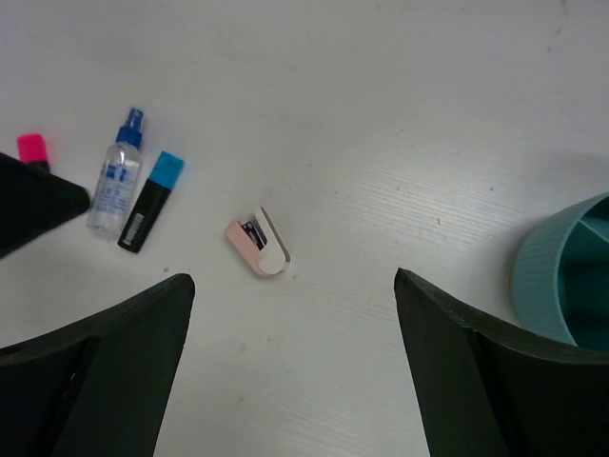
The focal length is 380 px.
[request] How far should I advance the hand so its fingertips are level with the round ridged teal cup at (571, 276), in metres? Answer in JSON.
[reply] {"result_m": 0.083}
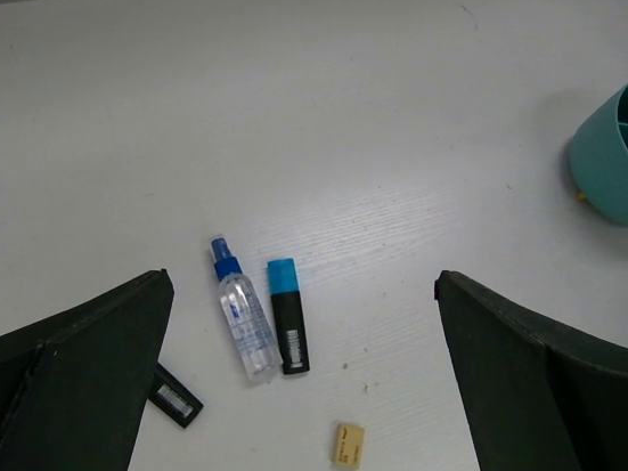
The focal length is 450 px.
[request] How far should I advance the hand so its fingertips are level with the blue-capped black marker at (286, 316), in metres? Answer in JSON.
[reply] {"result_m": 0.114}
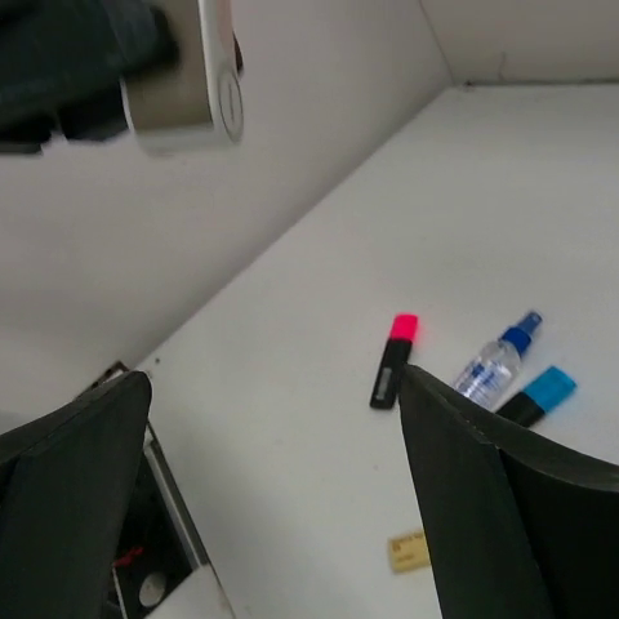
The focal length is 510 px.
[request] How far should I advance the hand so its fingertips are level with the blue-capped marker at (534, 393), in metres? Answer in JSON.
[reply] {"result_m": 0.118}
